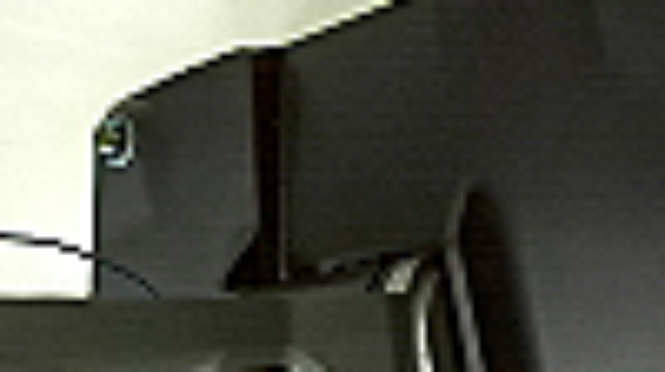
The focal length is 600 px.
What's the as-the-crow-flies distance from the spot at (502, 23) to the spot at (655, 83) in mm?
118 millimeters

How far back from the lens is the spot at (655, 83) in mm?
368 millimeters

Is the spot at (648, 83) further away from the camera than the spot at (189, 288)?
no

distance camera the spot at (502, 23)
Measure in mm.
429 millimeters

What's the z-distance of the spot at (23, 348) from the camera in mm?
207 millimeters

